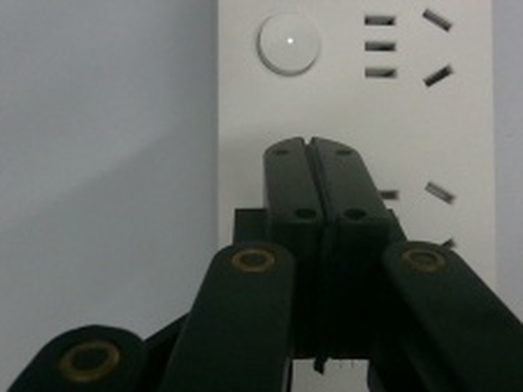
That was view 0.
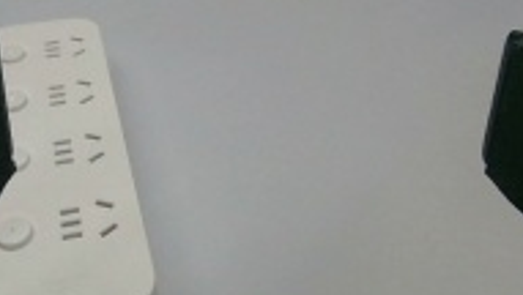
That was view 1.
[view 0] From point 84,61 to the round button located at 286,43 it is six centimetres.
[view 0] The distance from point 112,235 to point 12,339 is four centimetres.
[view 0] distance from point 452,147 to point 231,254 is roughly seven centimetres
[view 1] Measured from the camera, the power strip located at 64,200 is twenty-five centimetres away.
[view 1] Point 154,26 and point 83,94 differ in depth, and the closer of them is point 83,94.
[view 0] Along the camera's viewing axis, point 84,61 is fifteen centimetres out.
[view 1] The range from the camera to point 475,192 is thirty-one centimetres.
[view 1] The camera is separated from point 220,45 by thirty-nine centimetres.
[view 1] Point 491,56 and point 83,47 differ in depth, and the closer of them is point 83,47.
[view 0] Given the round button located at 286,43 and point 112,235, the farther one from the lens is point 112,235.
